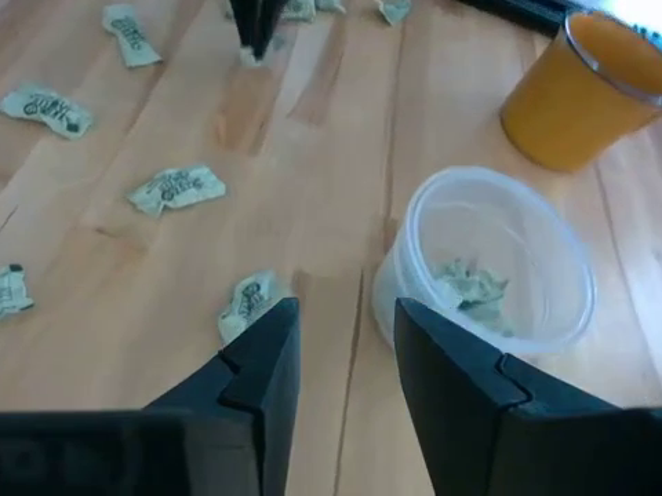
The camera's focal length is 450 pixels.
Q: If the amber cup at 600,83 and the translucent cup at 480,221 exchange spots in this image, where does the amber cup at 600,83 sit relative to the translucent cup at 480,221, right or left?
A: left
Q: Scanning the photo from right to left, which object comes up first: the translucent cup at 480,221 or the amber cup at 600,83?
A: the amber cup
